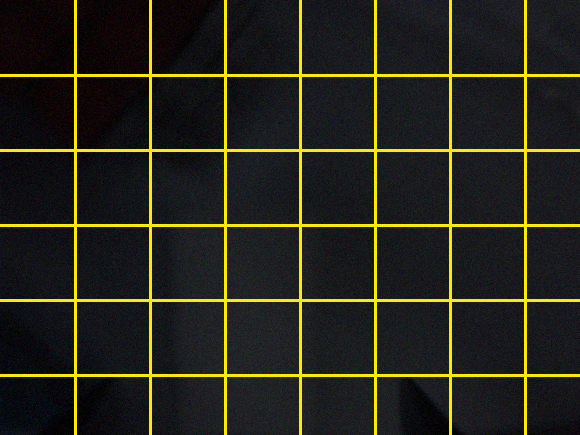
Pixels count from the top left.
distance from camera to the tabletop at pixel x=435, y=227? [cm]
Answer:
14.7
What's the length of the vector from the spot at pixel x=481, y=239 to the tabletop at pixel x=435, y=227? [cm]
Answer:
1.7
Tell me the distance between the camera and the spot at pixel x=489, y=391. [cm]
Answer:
15.3
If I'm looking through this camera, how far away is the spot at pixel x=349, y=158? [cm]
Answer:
14.6
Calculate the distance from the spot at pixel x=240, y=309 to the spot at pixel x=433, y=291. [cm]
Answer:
7.1
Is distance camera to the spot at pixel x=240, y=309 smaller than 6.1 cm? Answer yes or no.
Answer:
No.
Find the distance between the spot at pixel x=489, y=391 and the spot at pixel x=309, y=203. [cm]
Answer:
9.6
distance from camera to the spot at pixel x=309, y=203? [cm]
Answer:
14.8
